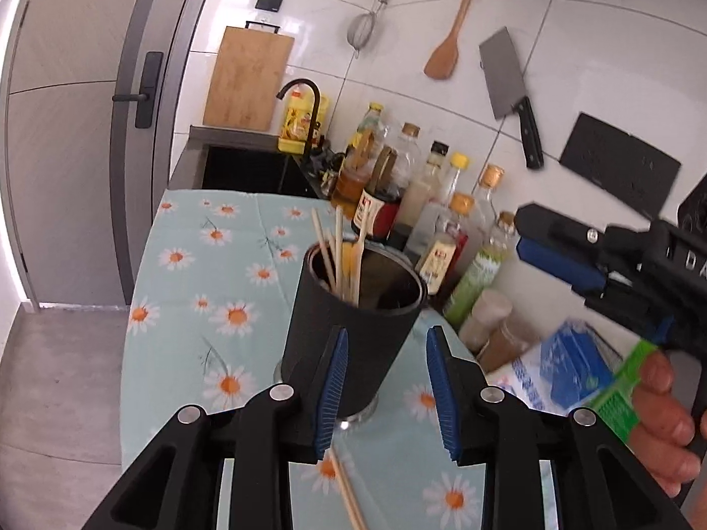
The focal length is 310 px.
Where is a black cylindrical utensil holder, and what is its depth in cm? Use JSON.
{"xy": [394, 293], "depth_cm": 30.6}
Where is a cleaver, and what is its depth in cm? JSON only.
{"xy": [498, 54], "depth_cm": 46.6}
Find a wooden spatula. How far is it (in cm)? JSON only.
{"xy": [442, 63], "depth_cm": 59.7}
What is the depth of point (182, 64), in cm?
73.5
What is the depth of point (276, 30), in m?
0.82
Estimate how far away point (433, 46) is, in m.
0.63
